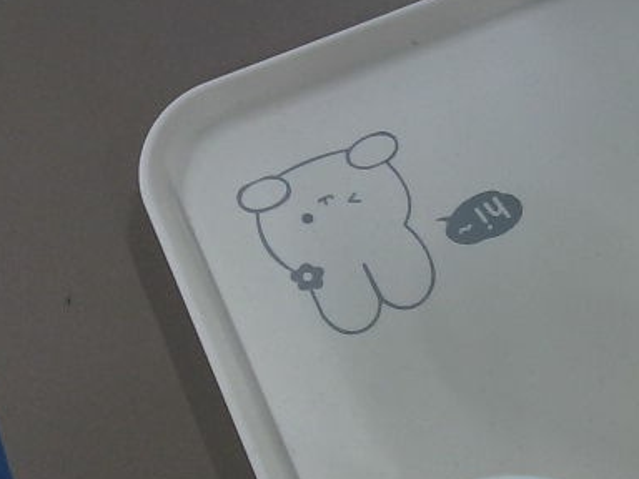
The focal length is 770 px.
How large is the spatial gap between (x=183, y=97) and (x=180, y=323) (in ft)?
0.256

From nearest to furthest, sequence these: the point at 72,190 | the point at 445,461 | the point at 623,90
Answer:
the point at 445,461
the point at 72,190
the point at 623,90

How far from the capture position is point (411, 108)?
10.99 inches

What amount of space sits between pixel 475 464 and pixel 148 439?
0.331ft

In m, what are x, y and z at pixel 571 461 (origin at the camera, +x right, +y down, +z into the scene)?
(0.078, 0.068, 0.239)

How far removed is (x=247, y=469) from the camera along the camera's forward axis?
23.6 centimetres

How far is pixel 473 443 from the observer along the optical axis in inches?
9.46

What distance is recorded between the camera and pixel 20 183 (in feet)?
0.871

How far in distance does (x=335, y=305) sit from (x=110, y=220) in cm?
8.2

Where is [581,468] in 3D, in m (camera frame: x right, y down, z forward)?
(0.080, 0.070, 0.239)

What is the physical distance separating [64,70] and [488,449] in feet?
0.647

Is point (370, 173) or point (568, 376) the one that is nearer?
point (568, 376)

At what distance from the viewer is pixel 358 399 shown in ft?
0.798

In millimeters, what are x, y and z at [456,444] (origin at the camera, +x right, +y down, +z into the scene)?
(42, 64, 240)

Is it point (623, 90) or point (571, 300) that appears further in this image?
point (623, 90)

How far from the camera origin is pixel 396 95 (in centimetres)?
28.1

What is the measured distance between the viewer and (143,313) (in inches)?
9.90

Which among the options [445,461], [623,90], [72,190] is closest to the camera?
[445,461]

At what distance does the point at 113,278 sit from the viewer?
0.255 m

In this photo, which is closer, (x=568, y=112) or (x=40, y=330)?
(x=40, y=330)

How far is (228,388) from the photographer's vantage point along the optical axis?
9.31 inches

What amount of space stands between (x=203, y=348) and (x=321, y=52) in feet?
0.380

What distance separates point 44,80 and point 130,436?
0.132 m
